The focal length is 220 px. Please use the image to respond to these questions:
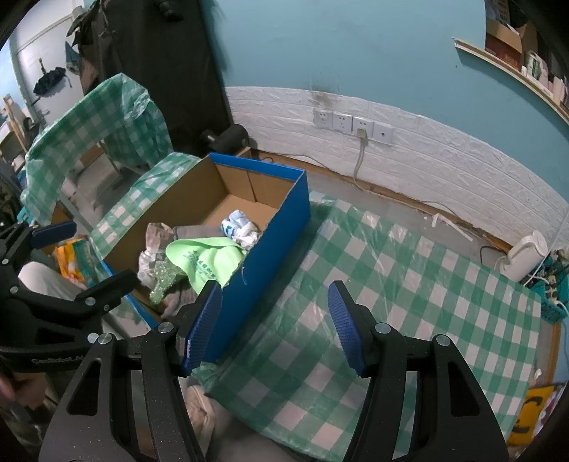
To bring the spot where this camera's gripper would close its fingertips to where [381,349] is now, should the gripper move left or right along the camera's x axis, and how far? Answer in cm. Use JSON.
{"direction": "right", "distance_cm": 3.8}

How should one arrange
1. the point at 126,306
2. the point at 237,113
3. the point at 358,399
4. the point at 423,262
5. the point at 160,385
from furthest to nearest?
the point at 237,113, the point at 126,306, the point at 423,262, the point at 358,399, the point at 160,385

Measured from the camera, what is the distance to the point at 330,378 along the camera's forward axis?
247 millimetres

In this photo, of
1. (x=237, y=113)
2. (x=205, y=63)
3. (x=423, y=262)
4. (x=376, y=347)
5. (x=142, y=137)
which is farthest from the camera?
(x=237, y=113)

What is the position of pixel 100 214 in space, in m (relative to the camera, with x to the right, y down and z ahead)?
(-1.217, -0.112, 1.171)

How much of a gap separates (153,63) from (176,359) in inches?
39.16

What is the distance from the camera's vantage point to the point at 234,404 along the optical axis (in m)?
0.224

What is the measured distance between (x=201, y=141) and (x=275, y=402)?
3.638ft

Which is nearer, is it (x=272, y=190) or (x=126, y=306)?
(x=272, y=190)

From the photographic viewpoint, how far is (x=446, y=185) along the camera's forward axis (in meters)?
0.677

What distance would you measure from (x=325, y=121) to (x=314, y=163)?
0.251 m

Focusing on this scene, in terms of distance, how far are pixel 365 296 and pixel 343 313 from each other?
0.840 ft

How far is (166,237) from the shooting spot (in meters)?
0.354

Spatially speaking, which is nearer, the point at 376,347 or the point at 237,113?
the point at 376,347

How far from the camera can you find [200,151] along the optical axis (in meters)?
1.042

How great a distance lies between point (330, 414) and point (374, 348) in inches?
9.89

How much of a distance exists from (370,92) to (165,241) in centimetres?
78.4

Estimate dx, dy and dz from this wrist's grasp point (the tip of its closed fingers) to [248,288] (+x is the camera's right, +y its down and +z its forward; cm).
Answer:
(-3.7, 4.0, 15.0)

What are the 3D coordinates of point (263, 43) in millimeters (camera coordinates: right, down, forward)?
(-49, -767, 659)

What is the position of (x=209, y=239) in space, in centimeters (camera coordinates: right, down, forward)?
(-10.3, 1.4, 33.3)

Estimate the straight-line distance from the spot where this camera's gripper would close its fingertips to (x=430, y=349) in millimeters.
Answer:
92

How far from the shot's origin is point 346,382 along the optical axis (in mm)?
241

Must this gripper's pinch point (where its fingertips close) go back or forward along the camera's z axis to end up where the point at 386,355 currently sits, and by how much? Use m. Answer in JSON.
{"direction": "back", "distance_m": 0.070}

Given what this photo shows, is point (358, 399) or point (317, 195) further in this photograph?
point (317, 195)

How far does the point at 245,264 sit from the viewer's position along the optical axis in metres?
0.249

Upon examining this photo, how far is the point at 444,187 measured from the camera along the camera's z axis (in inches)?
27.22

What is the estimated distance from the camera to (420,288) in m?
0.302
